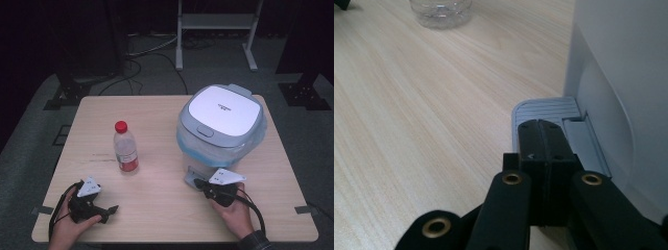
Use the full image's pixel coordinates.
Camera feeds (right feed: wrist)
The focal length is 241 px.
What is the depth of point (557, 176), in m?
0.07
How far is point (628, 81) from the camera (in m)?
0.06
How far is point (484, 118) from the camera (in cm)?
16.6
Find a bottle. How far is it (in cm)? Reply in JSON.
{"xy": [440, 7], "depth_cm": 23.9}
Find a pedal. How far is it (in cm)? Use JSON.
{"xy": [528, 107], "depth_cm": 12.0}
